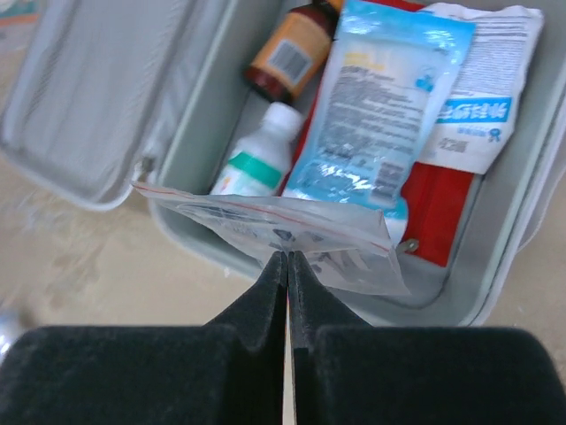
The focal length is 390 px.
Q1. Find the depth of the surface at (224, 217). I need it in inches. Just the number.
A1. 6.4

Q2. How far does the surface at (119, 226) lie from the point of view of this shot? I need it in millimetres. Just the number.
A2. 349

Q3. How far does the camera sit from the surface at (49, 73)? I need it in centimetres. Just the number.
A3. 33.4

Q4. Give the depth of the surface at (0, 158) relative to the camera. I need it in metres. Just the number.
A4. 0.378

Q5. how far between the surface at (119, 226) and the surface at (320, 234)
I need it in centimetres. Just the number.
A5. 25.4

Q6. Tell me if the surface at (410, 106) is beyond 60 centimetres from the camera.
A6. No

